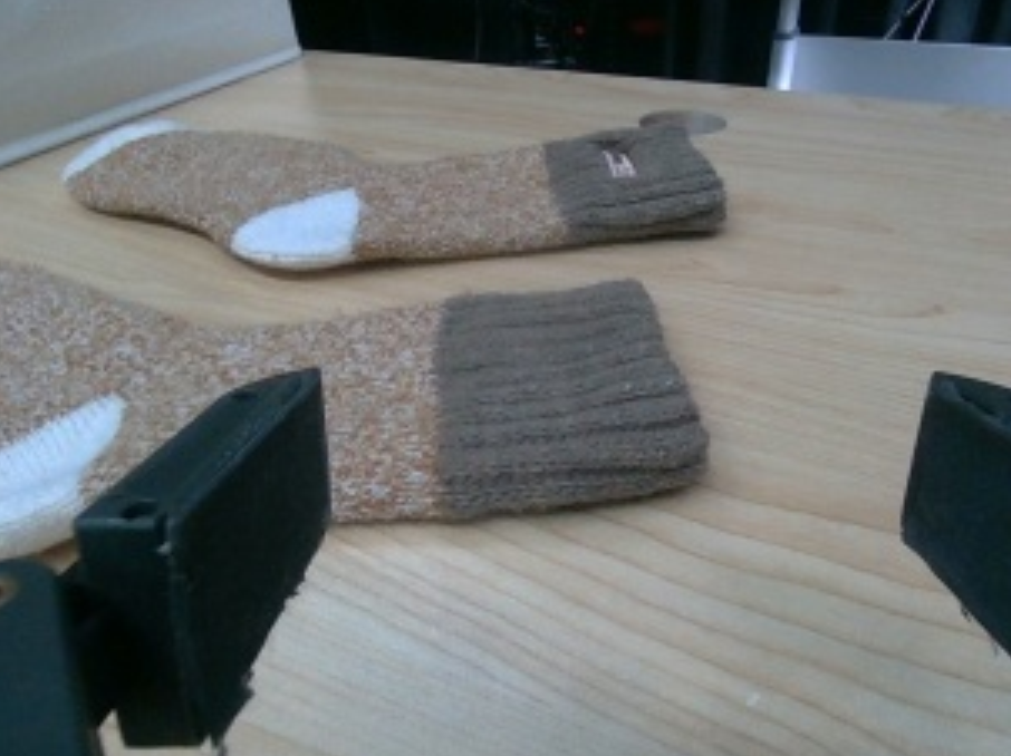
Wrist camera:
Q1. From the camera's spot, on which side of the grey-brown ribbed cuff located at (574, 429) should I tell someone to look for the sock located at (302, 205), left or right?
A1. left

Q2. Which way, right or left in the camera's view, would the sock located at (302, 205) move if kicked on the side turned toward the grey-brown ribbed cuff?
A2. left

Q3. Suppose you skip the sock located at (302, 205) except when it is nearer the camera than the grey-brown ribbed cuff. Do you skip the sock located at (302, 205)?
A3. yes

